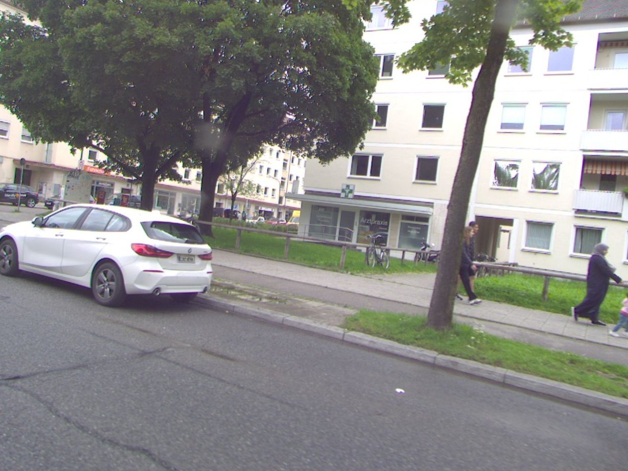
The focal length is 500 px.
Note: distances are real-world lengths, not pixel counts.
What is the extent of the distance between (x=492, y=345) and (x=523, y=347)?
2.15 ft

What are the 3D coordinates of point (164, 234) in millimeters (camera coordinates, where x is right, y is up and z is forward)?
(-2271, 15, 7506)

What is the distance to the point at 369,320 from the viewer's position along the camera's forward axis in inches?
320

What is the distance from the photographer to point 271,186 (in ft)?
241

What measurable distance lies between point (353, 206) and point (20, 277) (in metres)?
23.6

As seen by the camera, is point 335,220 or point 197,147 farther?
point 335,220

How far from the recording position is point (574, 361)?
7.49 meters

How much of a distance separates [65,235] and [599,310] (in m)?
10.3

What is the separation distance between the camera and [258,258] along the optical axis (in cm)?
1546

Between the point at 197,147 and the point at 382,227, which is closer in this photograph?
the point at 197,147

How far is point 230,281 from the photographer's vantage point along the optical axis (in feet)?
35.7

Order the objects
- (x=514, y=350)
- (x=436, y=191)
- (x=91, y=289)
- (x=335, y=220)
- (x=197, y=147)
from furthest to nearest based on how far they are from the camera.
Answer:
(x=335, y=220) → (x=436, y=191) → (x=197, y=147) → (x=91, y=289) → (x=514, y=350)

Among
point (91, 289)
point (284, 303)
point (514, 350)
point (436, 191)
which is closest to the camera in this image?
point (514, 350)

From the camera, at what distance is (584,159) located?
2542cm

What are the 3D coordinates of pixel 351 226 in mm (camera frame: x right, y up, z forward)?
(2249, 513, 30837)

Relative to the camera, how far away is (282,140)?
77.8 feet

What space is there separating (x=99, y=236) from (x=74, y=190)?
17.2 meters

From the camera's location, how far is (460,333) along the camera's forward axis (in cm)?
761

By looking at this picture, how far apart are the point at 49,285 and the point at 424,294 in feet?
26.6

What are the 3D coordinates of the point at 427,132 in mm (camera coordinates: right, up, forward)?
(6436, 5666, 28922)

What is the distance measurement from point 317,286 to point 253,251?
17.9 feet

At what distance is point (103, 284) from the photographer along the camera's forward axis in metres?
7.29

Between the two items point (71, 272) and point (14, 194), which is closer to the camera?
point (71, 272)
